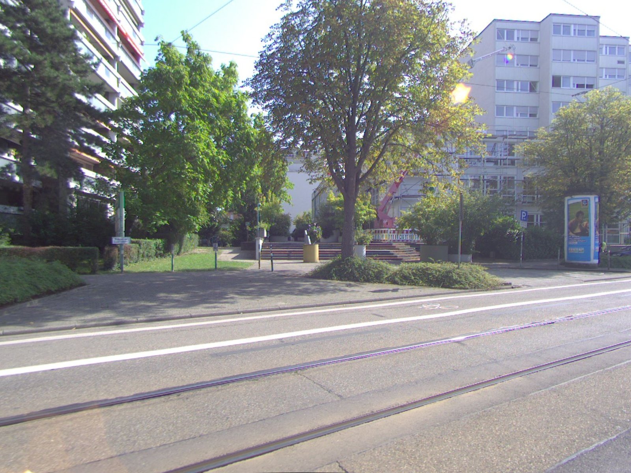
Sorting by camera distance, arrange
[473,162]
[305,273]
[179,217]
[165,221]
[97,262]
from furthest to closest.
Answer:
[473,162], [165,221], [179,217], [97,262], [305,273]

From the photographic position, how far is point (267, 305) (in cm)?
868

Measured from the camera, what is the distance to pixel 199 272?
13.5 metres

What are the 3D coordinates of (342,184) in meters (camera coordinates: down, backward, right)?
(-1.82, -14.29, 0.98)

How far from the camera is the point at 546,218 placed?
32472 millimetres

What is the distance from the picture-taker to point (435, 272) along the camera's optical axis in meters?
13.0

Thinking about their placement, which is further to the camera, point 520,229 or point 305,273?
point 520,229

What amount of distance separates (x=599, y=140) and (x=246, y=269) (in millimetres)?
23186

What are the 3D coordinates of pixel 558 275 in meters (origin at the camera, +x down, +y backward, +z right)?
(1.52, -16.02, 9.85)

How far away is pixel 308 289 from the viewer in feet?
35.3

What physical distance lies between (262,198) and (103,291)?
23621mm

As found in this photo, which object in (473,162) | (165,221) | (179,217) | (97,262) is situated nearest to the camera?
(97,262)

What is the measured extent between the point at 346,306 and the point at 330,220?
912 inches

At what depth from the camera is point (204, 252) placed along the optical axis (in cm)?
2345

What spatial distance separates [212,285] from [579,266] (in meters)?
19.7

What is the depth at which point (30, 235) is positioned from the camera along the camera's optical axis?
723 inches

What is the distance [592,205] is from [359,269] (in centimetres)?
1605

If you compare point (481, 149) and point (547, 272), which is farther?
point (547, 272)

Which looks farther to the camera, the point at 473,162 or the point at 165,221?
the point at 473,162

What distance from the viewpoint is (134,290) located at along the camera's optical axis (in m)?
9.78

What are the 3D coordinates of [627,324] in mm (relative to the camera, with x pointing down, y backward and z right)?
(1472, -6916, 5441)

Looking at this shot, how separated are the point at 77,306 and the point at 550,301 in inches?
418

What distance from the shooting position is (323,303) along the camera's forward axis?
9198 mm
